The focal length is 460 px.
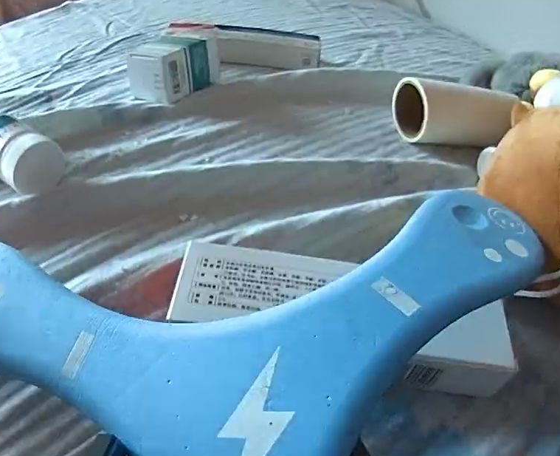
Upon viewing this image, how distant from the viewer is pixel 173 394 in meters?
0.103

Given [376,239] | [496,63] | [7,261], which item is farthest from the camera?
[496,63]

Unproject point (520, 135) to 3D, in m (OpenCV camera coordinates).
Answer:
(0.108, -0.046, 0.183)

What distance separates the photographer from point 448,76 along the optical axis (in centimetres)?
41.6

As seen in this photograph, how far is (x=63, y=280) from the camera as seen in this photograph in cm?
17.8

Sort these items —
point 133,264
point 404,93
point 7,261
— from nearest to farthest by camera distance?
point 7,261 → point 133,264 → point 404,93

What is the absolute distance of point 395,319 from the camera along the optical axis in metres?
0.119

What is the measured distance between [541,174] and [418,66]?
29.5cm

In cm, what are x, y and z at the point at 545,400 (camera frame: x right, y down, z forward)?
(11.9, 6.8, 16.5)

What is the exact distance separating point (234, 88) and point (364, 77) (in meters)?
0.102

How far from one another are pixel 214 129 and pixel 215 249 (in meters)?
0.121

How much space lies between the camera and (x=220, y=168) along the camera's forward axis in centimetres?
24.0

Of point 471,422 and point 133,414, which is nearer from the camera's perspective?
point 133,414

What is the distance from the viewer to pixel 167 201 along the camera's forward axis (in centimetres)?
22.0

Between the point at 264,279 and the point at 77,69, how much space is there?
28.5 cm

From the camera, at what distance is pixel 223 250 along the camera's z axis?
0.566 feet

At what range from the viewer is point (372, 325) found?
4.61 inches

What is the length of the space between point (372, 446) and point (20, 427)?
0.126 metres

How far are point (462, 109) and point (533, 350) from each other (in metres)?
0.164

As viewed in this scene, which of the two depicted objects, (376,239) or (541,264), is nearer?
(541,264)

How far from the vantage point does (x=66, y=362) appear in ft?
0.354

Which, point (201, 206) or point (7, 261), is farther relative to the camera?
point (201, 206)

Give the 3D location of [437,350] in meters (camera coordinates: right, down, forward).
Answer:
(0.057, 0.041, 0.150)
